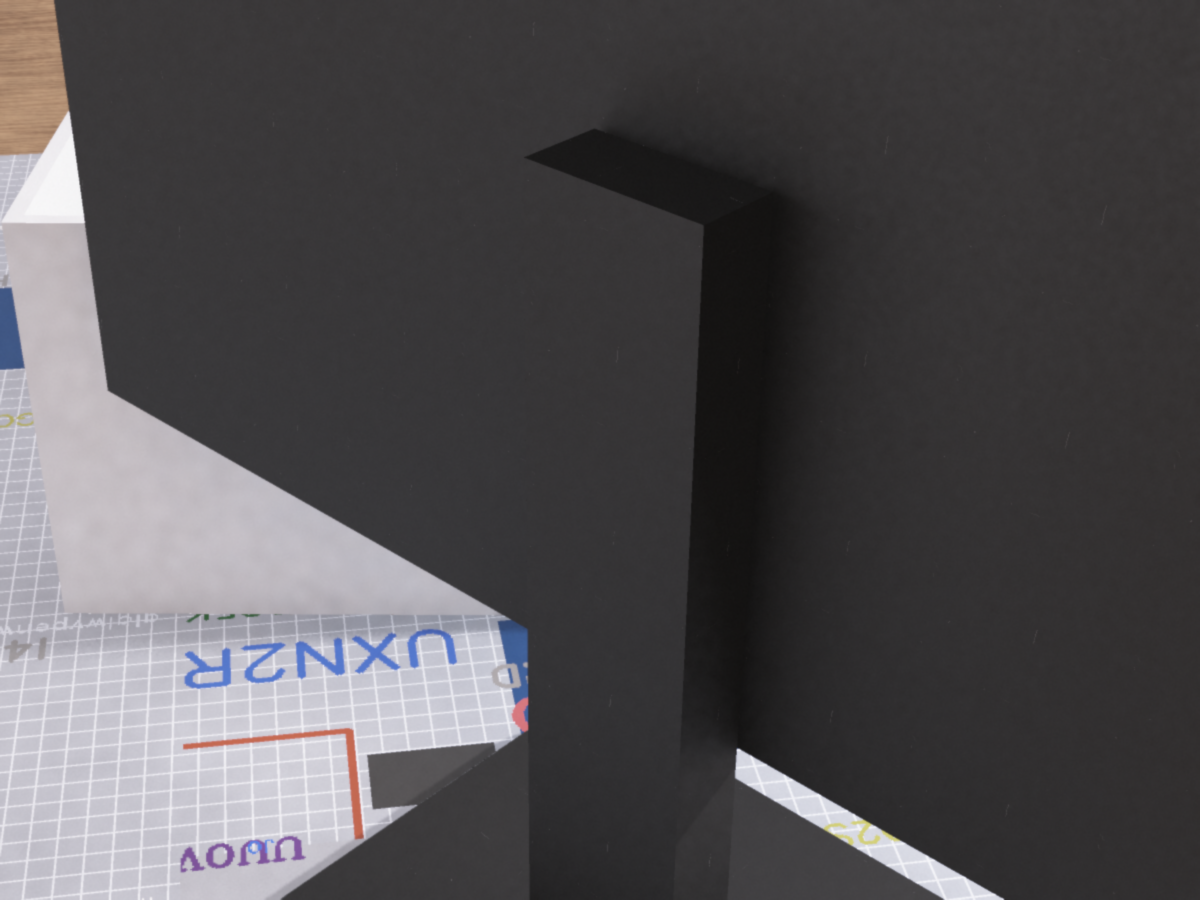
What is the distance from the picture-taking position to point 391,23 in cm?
51.0

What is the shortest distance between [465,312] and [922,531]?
0.498 ft

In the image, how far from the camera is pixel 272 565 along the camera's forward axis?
29.80 inches

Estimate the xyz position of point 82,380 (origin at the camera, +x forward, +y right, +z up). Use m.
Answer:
(0.713, -0.191, 0.026)

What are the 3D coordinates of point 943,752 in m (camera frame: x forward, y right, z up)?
(0.475, 0.085, -0.074)

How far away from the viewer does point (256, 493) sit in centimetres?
73.9

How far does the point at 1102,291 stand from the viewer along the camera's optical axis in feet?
1.289

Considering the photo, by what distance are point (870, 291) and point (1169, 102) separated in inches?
3.46

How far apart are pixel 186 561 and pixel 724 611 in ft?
1.070

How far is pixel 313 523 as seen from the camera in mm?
747

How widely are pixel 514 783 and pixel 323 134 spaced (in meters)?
0.244

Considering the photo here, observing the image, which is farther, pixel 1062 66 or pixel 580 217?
pixel 580 217

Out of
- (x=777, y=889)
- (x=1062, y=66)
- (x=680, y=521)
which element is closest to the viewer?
(x=1062, y=66)

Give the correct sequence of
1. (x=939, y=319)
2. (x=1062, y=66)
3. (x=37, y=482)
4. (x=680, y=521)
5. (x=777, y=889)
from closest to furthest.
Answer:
(x=1062, y=66) < (x=939, y=319) < (x=680, y=521) < (x=777, y=889) < (x=37, y=482)

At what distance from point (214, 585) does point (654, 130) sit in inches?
14.47

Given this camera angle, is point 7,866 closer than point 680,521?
No

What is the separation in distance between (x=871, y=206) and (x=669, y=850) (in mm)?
194

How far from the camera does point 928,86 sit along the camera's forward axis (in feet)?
1.320

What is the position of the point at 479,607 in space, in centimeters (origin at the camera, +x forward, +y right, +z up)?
(76.9, -4.8, -6.3)

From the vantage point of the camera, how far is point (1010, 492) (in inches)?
16.89

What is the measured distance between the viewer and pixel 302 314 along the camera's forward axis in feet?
1.935

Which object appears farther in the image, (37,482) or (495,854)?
(37,482)

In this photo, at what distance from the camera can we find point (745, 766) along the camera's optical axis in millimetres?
695
